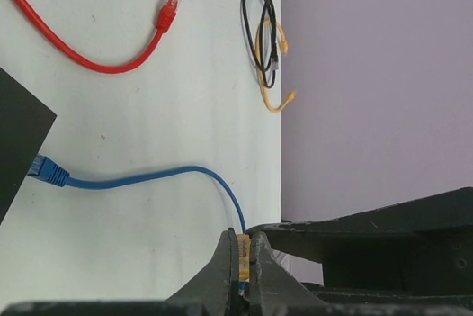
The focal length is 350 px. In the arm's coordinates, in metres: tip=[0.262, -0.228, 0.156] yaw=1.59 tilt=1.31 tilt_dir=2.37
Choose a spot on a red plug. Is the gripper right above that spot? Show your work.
Red plug: pixel (168, 12)
Going straight down, the gripper lands at: (1, 214)
Gap right in the image ≈ 0.160 m
Gap up in the image ≈ 0.164 m
Image right, in the arm's axes = (cos(yaw), sin(yaw)) = (cos(1.59), sin(1.59)) = (-0.019, 1.000)
Image up, in the arm's axes = (-sin(yaw), cos(yaw)) = (-1.000, -0.019)
Move = gap right × image right + gap up × image up = 0.160 × (-0.019, 1.000) + 0.164 × (-1.000, -0.019) = (-0.167, 0.157) m
Goal = tip + move = (0.262, -0.228) + (-0.167, 0.157) = (0.095, -0.071) m
Distance to move = √((-0.167)² + 0.157²) = 0.229 m
Lined up (within 0.02 m)? 0.229 ≥ 0.02, so no
